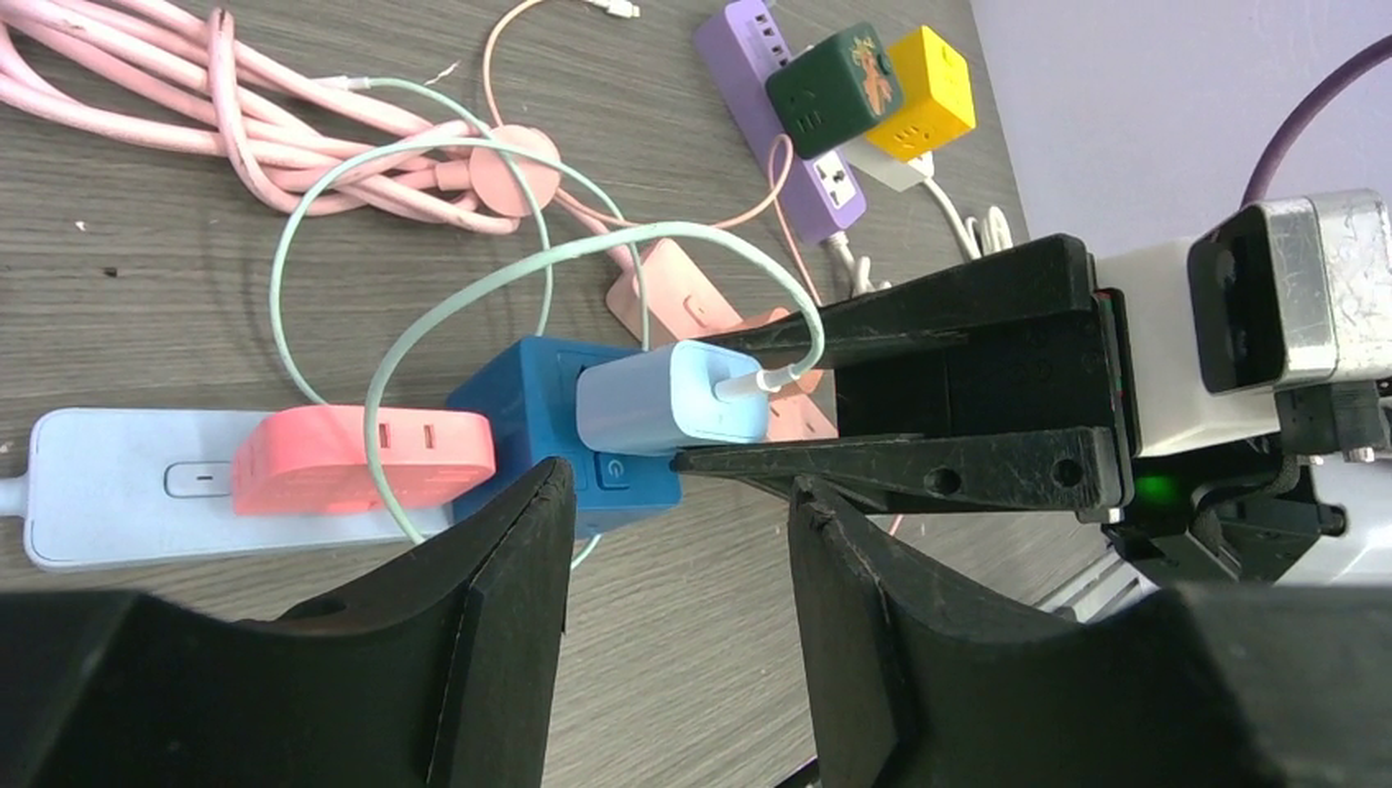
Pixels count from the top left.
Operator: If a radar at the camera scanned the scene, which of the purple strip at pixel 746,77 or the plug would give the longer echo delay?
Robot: the purple strip
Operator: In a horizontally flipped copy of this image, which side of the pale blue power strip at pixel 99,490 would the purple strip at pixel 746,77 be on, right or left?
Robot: left
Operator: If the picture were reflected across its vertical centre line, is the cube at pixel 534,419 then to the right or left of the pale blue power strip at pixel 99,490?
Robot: left
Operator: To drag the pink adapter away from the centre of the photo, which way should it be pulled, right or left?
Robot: left
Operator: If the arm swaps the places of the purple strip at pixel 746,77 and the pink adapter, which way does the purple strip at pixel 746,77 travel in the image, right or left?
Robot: left
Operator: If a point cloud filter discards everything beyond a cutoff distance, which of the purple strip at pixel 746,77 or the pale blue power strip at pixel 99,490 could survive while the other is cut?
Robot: the pale blue power strip
